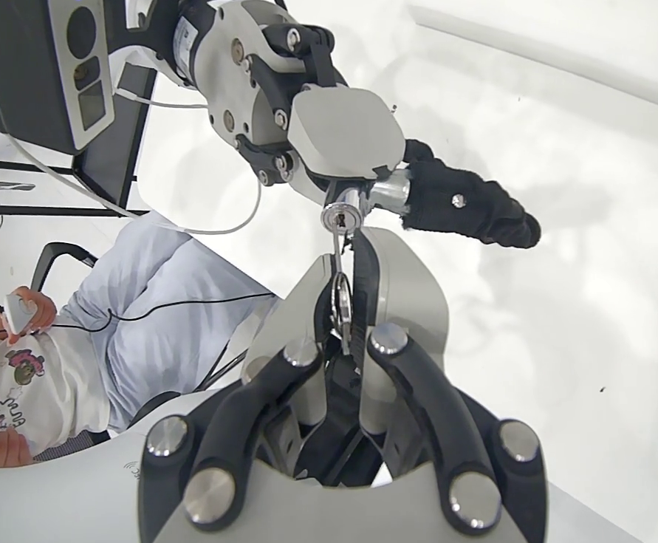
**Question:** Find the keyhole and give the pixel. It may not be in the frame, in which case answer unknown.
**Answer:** (x=341, y=219)

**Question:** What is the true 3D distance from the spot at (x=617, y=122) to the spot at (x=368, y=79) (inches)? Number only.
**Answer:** 10.7

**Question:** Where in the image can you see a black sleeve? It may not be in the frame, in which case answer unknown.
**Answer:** (x=470, y=207)

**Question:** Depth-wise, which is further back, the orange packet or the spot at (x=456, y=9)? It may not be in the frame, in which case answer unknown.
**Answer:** unknown

